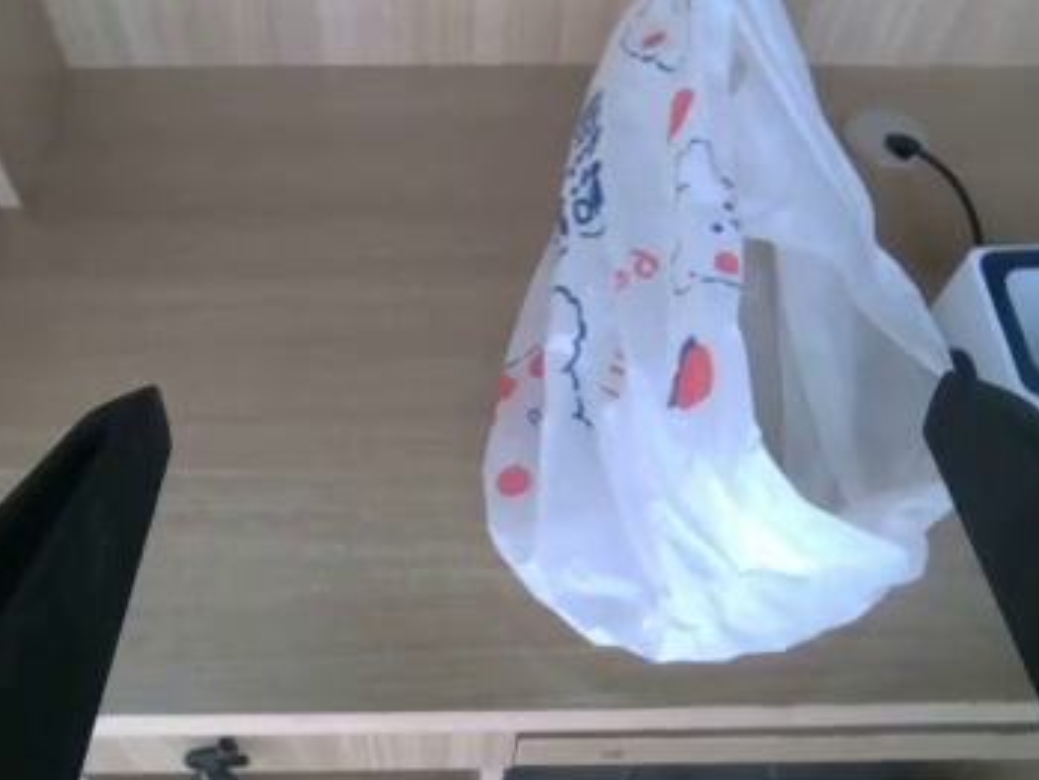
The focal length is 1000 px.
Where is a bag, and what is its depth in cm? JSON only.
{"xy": [727, 328], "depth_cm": 38.7}
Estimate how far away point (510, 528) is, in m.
0.456
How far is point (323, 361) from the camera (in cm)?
55.4
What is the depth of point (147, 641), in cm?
46.2
